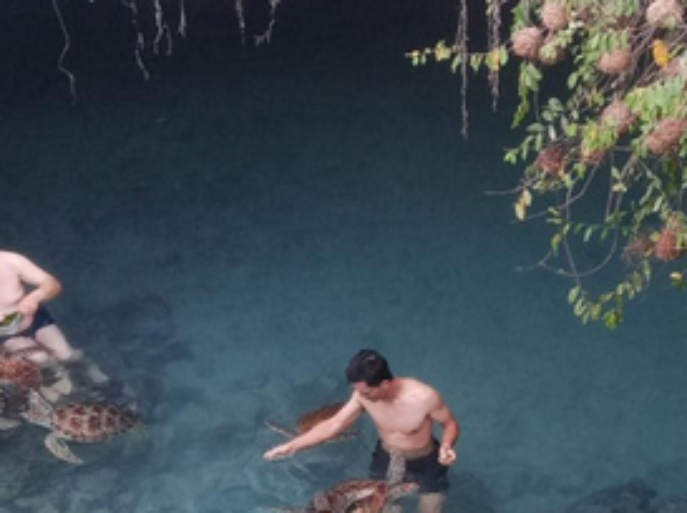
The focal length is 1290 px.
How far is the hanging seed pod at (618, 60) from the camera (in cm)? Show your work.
Opposite edges: (598, 61), (633, 61)
Physical size ≈ 12.2 cm
Size in pixels = 633 − 598 = 35 px
Distance from the camera = focal length × physical size ÷ size in pixels = 1290 × 12.2 ÷ 35 = 449.7 cm
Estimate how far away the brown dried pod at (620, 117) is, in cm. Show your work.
Opposite edges: (604, 109), (631, 126)
Physical size ≈ 11.1 cm
Size in pixels = √((631 − 604)² + (126 − 109)²) = 32 px
Distance from the camera = focal length × physical size ÷ size in pixels = 1290 × 11.1 ÷ 32 = 447.5 cm
